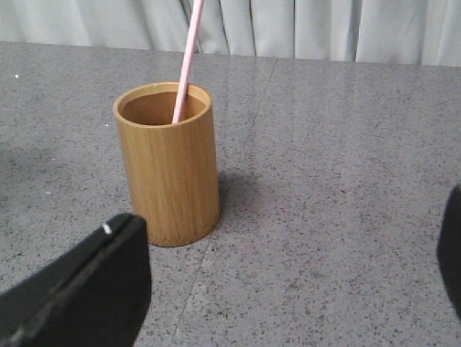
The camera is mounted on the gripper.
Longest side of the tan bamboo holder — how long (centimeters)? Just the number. 14.9
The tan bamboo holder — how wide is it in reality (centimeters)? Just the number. 7.6
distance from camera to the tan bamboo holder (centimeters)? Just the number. 36.6
